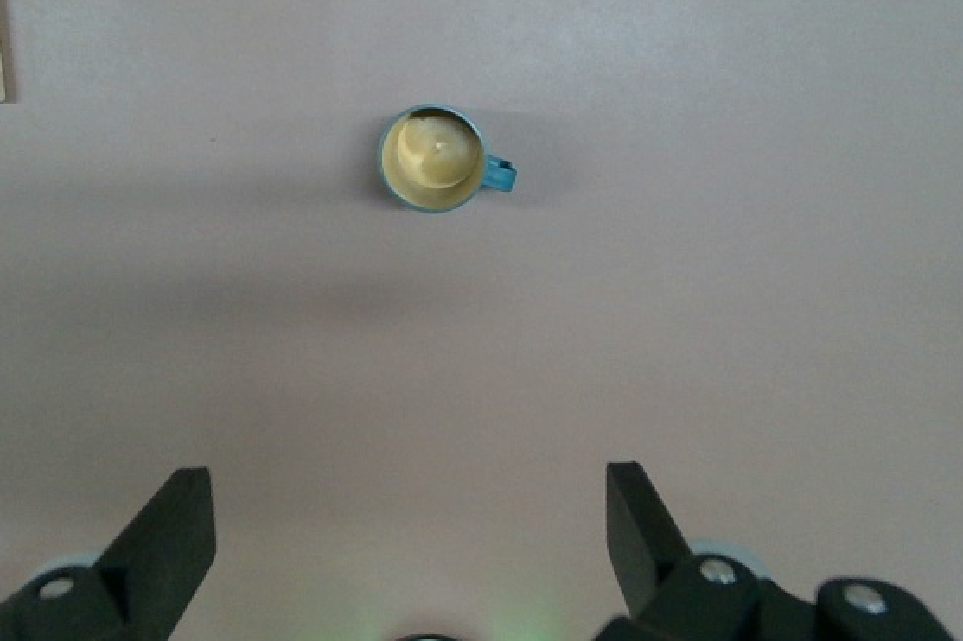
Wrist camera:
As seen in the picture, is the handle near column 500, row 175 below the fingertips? no
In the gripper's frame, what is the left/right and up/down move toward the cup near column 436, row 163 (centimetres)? left: 0.3, up: 6.9
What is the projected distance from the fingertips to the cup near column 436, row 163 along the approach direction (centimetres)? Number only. 43.4
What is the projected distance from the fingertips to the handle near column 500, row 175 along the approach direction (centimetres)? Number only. 40.3
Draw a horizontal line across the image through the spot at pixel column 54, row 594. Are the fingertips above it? yes
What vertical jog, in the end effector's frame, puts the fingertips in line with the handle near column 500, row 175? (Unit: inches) up: 2.3
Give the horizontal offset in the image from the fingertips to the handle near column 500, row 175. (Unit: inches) right: 2.0
